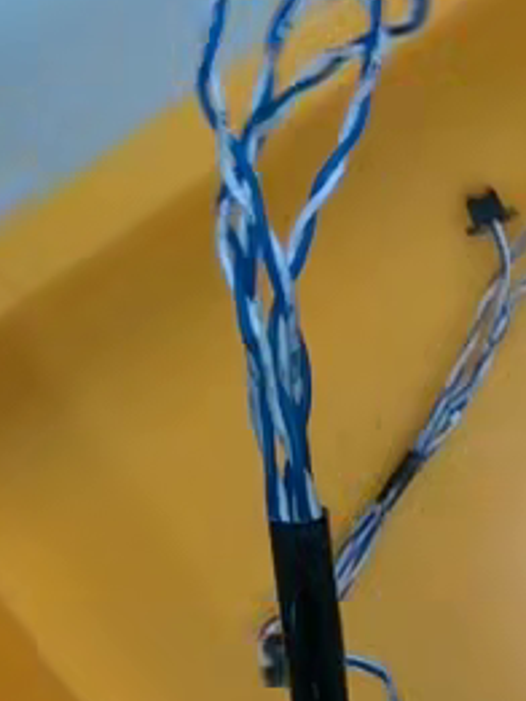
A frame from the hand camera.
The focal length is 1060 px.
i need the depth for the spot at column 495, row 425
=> 304 mm.
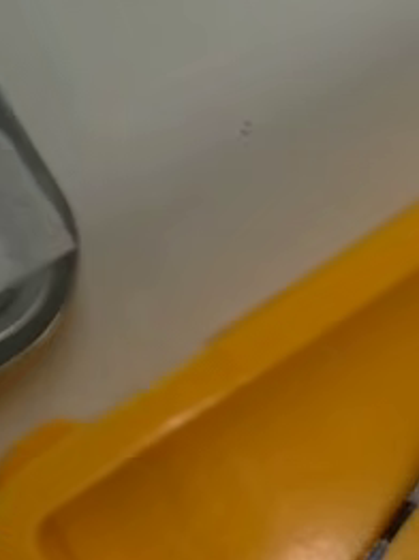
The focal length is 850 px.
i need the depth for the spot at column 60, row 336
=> 307 mm.
